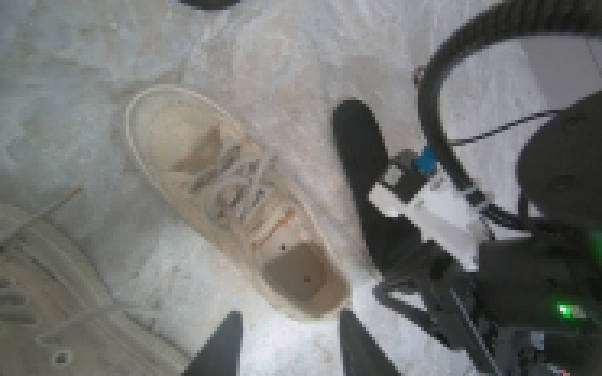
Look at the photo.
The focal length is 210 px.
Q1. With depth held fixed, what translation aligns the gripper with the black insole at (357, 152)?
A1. right 3.2 inches / up 0.6 inches

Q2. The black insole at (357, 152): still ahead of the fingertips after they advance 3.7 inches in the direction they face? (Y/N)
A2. Y

